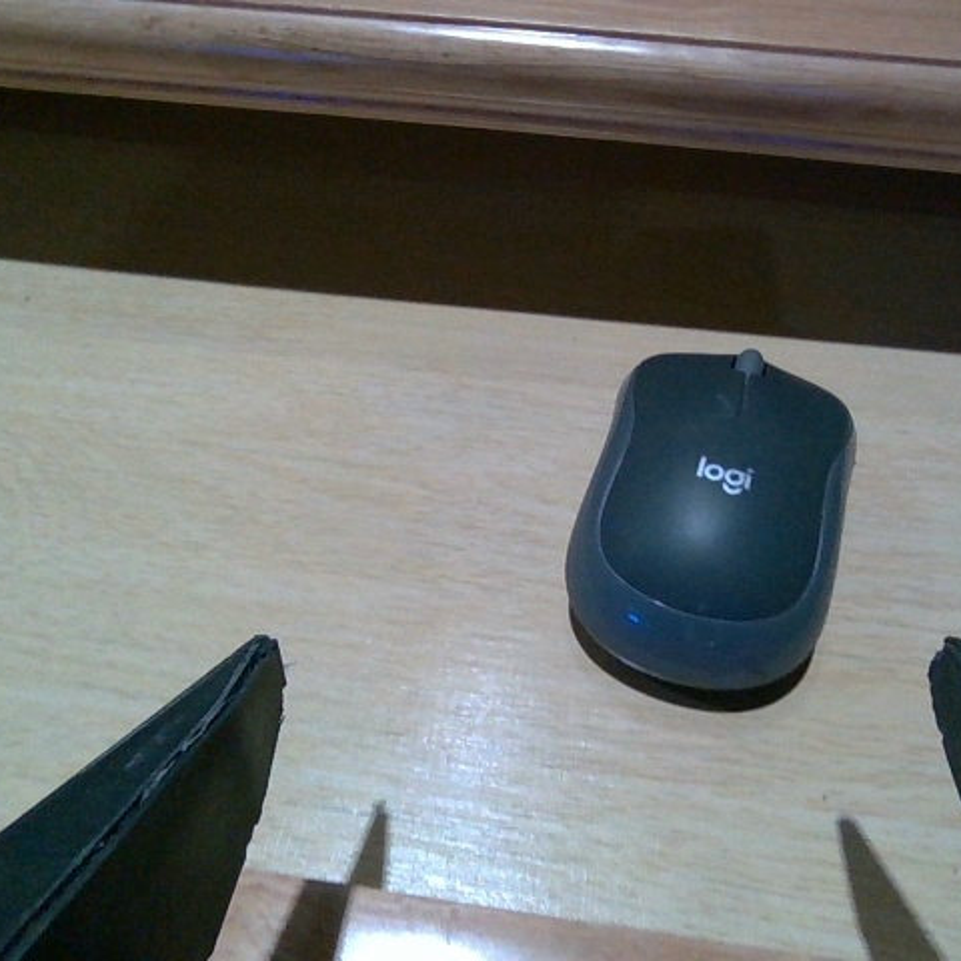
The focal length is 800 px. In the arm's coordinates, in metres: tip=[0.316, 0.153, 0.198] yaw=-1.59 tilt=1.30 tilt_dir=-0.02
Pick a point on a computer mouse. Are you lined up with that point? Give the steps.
Computer mouse: pixel (701, 561)
Where the gripper would land if lowered vertically: (575, 863)
Offset right in the picture: about 0.024 m
Offset up in the picture: about 0.045 m
Picture right, in the arm's axes = (cos(yaw), sin(yaw)) = (cos(-1.59), sin(-1.59)) = (-0.019, -1.000)
Picture up, in the arm's axes = (-sin(yaw), cos(yaw)) = (1.000, -0.019)
Move = offset right * picture right + offset up * picture up = 0.024 * (-0.019, -1.000) + 0.045 * (1.000, -0.019) = (0.045, -0.025) m
New position = tip + move = (0.316, 0.153) + (0.045, -0.025) = (0.361, 0.128) m
Distance to move = sqrt(0.045^2 + (-0.025)^2) = 0.051 m
Lined up (within 0.02 m)? 0.051 >= 0.02, so no
